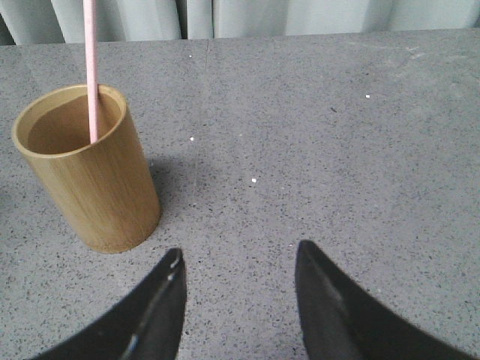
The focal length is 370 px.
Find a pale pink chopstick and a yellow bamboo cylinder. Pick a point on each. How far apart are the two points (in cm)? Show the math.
Pale pink chopstick: at (88, 56), depth ≈ 28.0 cm
Yellow bamboo cylinder: at (99, 183), depth ≈ 26.4 cm
Gap across the image ≈ 9.6 cm
Depth gap = 28.0 - 26.4 = 1.6 cm
Total distance = sqrt(gap across the image^2 + depth gap^2) = sqrt(9.6^2 + 1.6^2) = 9.7 cm
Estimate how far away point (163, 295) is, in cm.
8.4
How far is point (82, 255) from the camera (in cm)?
33.5
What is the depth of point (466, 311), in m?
0.290
